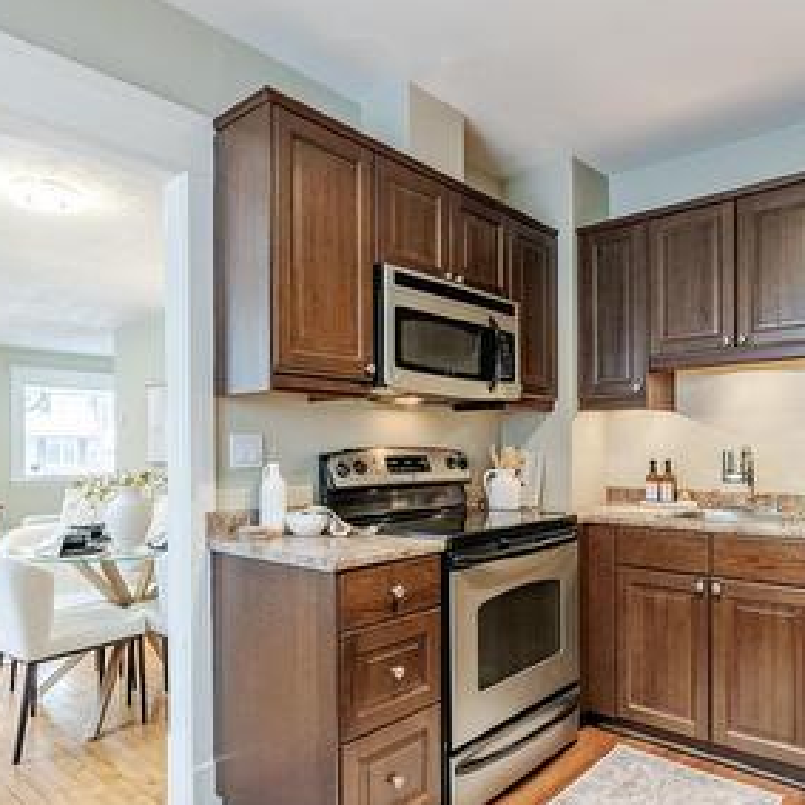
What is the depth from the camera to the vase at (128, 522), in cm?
328.5
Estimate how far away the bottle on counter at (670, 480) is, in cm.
314.9
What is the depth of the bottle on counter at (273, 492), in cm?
223.4
